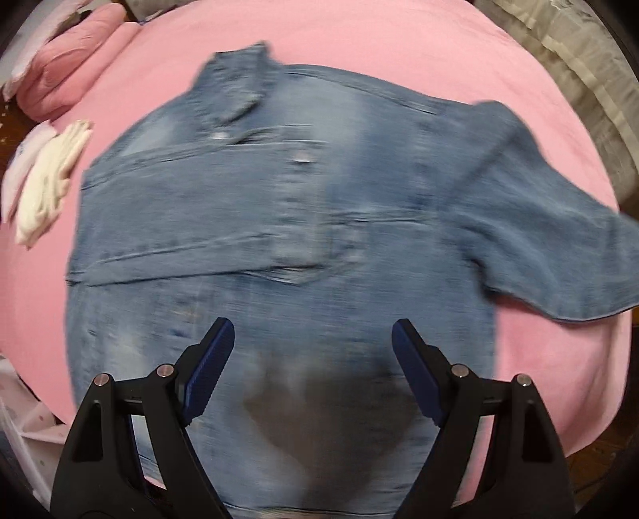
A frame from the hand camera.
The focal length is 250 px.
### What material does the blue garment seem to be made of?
Denim

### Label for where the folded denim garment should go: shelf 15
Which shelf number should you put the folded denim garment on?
Shelf 15

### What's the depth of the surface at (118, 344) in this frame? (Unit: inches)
Around 8.7 inches.

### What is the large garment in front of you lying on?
It is lying on a soft pink padded surface.

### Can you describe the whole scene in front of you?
A blue denim jacket or shirt is spread out on a pink padded surface, with one sleeve folded across its front and the other stretched out to the right. Pink and cream folded fabric items sit at the upper left. My two black gripper fingers with dark blue pads reach in from the bottom.

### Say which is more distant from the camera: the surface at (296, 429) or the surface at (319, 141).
The surface at (319, 141).

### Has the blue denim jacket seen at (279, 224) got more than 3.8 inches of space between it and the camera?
Yes.

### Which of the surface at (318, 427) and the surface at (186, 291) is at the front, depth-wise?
The surface at (318, 427).

